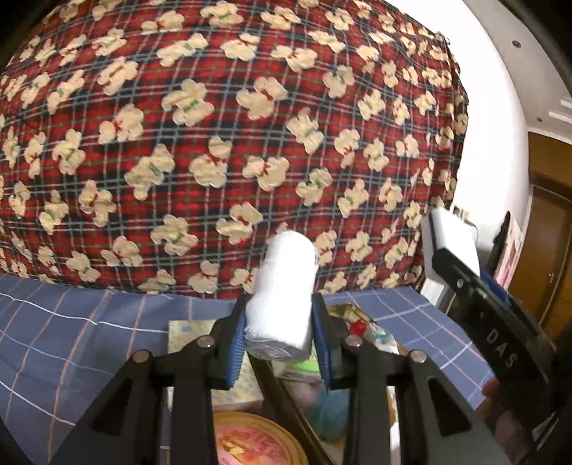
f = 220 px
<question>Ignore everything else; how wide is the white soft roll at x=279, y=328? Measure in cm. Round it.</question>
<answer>~3 centimeters.</answer>
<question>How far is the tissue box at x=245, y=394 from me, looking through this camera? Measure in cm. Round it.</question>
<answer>~17 centimeters.</answer>
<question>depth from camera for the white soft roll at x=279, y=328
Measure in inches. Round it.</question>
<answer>~4 inches.</answer>
